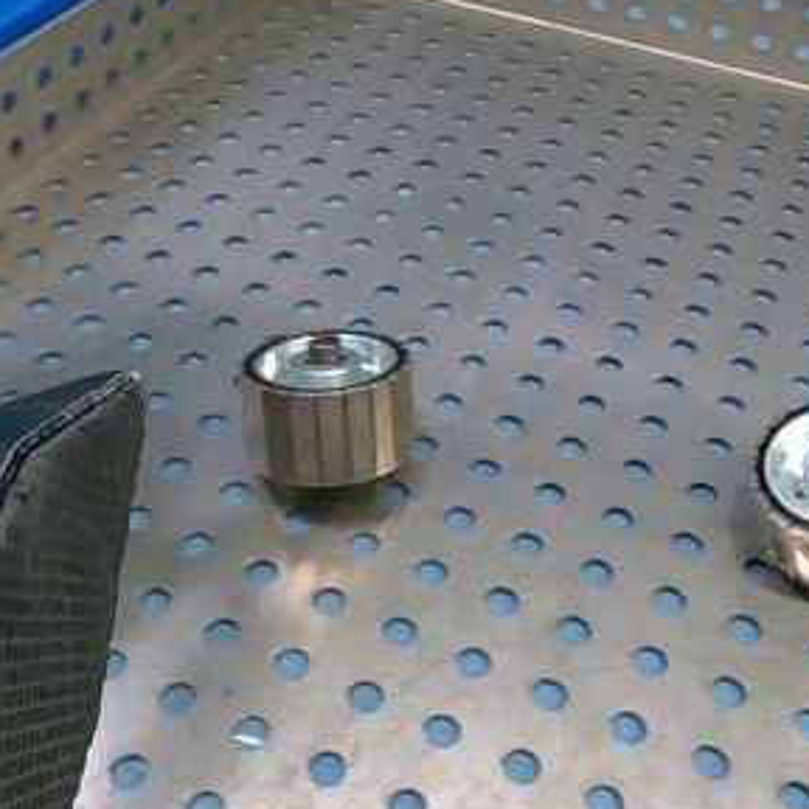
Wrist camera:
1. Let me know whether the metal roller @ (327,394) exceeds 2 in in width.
Nope
